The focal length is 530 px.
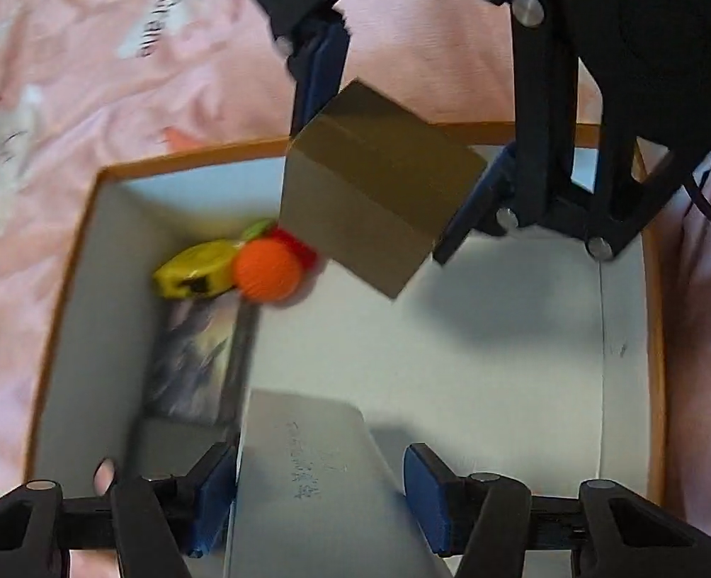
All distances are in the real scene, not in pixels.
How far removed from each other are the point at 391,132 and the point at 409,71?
0.488 feet

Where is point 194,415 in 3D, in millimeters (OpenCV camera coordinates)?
(-99, 77, 305)

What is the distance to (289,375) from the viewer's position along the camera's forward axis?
1.070ft

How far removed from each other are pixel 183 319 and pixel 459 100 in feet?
0.74

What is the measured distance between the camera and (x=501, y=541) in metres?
0.07

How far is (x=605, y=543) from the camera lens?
0.07 meters

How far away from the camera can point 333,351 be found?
0.33 m

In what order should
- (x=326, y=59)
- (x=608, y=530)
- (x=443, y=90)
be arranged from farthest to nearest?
(x=443, y=90) > (x=326, y=59) > (x=608, y=530)

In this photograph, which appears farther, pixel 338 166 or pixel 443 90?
pixel 443 90

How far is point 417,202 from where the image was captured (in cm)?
17.2

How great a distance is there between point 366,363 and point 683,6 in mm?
263

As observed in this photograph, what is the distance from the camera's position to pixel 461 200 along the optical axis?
0.17 meters

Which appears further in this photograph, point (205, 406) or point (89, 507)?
point (205, 406)

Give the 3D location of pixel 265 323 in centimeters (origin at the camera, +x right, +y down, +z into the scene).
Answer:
(-5.9, 2.2, 34.0)

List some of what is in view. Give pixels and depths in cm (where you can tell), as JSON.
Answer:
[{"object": "flat grey box", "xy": [316, 494]}, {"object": "yellow tape measure", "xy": [192, 270]}, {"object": "orange ball", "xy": [267, 270], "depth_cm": 31.6}, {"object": "dark picture card", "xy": [200, 363], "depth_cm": 32.0}, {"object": "open carton", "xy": [653, 309]}]

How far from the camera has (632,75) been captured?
108 mm

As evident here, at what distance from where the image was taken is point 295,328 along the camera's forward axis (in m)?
0.34

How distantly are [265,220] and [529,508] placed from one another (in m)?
0.27
